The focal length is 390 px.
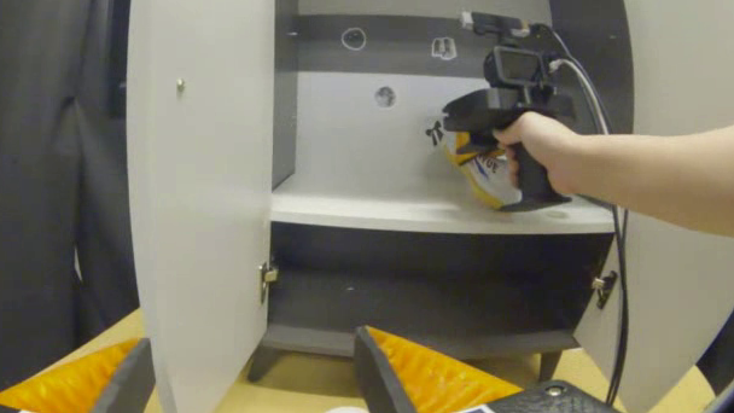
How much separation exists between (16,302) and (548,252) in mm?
1226

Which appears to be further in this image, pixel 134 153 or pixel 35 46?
pixel 35 46

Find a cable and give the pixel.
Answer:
(624, 314)

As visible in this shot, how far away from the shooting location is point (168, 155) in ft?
0.662

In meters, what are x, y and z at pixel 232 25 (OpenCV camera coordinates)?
(-0.105, -0.169, 0.271)

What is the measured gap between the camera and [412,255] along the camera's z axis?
72.5cm

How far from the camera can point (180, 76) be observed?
0.201 m

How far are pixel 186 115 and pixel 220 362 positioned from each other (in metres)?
0.274

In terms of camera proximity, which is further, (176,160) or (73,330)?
(73,330)

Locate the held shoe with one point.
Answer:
(489,175)

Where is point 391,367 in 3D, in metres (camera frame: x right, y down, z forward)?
(0.013, 0.066, 0.130)

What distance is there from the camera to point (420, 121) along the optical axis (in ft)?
2.136

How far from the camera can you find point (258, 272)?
433 mm

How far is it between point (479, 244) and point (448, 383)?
62.8cm

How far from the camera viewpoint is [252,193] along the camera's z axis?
0.378 m

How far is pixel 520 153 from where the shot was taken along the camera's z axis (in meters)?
0.364

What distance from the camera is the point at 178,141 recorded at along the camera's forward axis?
0.213m

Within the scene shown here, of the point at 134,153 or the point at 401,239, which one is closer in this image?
the point at 134,153

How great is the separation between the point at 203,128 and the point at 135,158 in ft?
0.243
